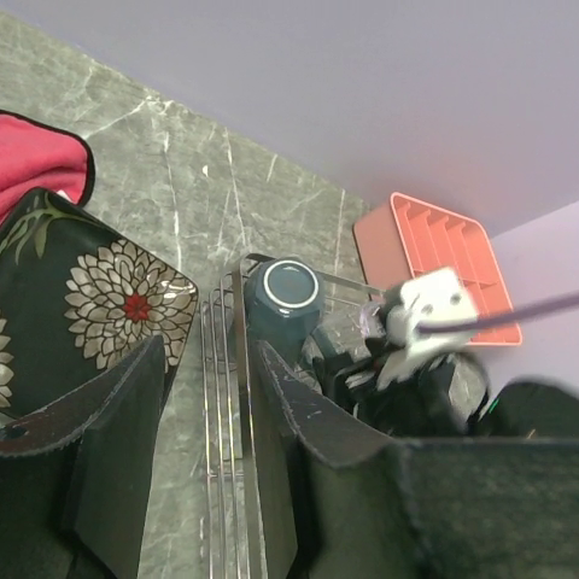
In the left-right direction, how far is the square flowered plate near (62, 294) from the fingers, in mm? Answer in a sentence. In the left-right direction, the square flowered plate near (62, 294) is displaced from the claw by 142 mm left.
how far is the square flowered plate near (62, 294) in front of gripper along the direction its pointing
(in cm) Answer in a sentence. Measured along the approach axis, the fingertips are short of the square flowered plate near (62, 294) by 18.3 cm.
